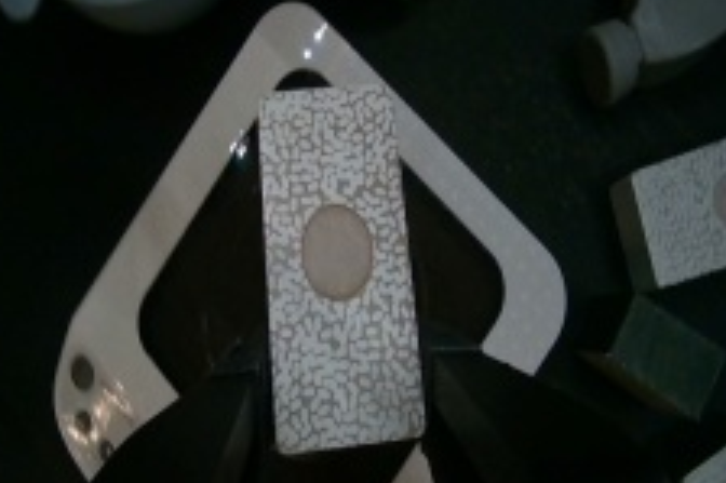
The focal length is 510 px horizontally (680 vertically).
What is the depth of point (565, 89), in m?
0.223
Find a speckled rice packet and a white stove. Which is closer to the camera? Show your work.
Speckled rice packet: pixel (332, 267), depth ≈ 12.3 cm
White stove: pixel (176, 293), depth ≈ 23.2 cm
Comparison: 12.3 < 23.2
Answer: speckled rice packet
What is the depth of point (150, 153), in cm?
25.6
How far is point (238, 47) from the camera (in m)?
0.252
